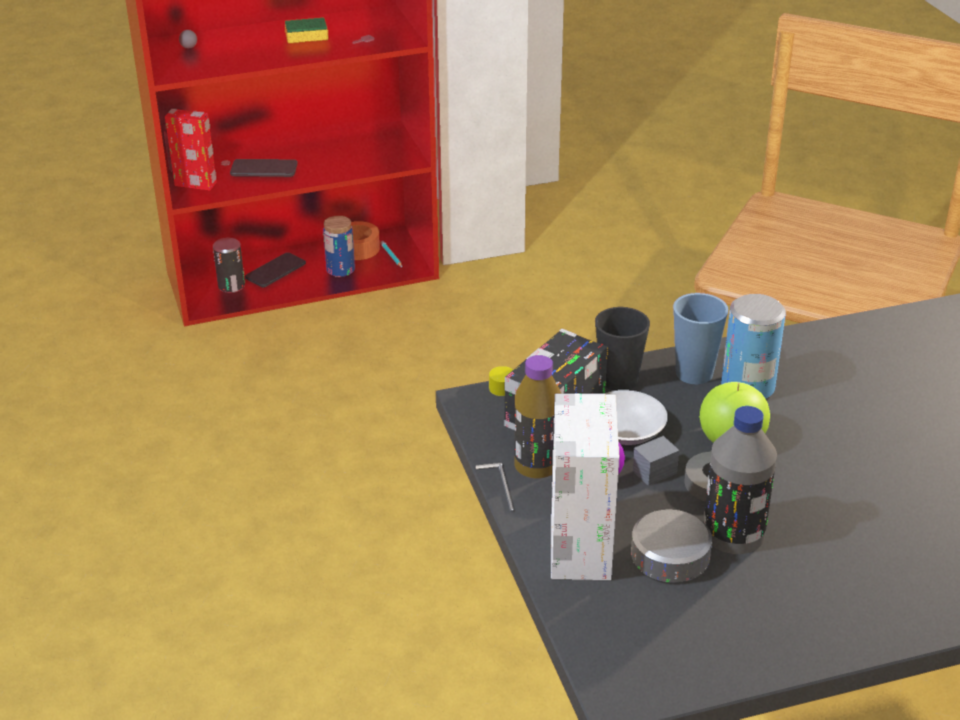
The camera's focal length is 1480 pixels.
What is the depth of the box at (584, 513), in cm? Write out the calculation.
Real span: about 19.8 cm
Opposite edges: (582, 579), (588, 394)
Span in pixels = sqrt((588 - 582)^2 + (579 - 394)^2) = 185 px
Depth = focal length * real span / span in pixels = 1480 * 19.8 / 185 = 158.4 cm
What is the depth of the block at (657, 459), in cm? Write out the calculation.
Real span: about 5.7 cm
Opposite edges: (633, 470), (678, 451)
Span in pixels = sqrt((678 - 633)^2 + (470 - 451)^2) = 49 px
Depth = focal length * real span / span in pixels = 1480 * 5.7 / 49 = 172.2 cm
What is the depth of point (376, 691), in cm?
260.5
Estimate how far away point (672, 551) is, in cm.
156.3
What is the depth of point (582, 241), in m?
3.83
